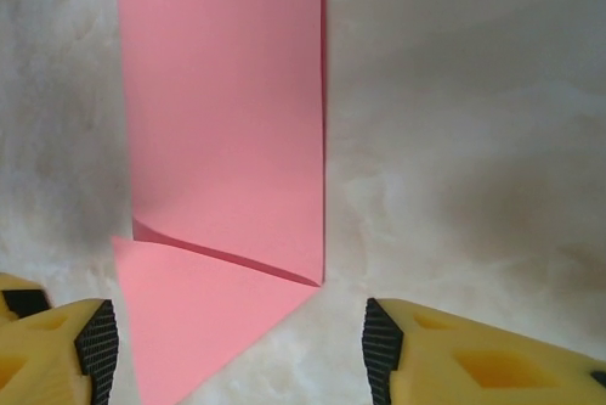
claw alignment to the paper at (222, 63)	0.5 cm left, 2.6 cm up
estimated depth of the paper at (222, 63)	16.2 cm
